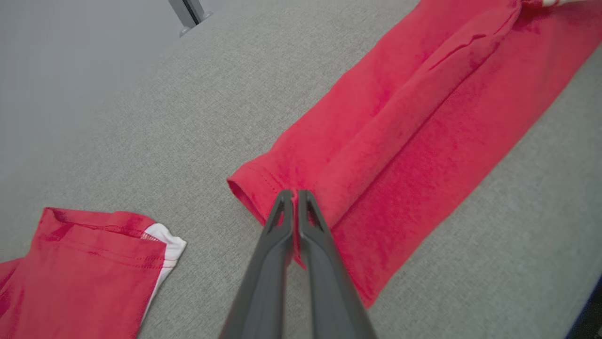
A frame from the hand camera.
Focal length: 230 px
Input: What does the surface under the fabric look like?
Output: It is grey with a fine, speckled texture.
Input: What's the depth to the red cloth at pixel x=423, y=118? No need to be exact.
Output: I'd estimate 6 in.
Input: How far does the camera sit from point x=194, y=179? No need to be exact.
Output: Point x=194, y=179 sits about 7 in away.
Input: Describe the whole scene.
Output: Two pieces of red fabric lie on a speckled grey surface, one at the lower left and a longer, folded one reaching to the upper right. The piece on the left has a white strip along one edge. A dark gripper reaches in from the bottom, with its tips over the end of the longer piece.
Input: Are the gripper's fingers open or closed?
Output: The fingers look closed or almost closed, with their tips close together.
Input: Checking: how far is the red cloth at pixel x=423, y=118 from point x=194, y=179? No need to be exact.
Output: It comes to 7 in.
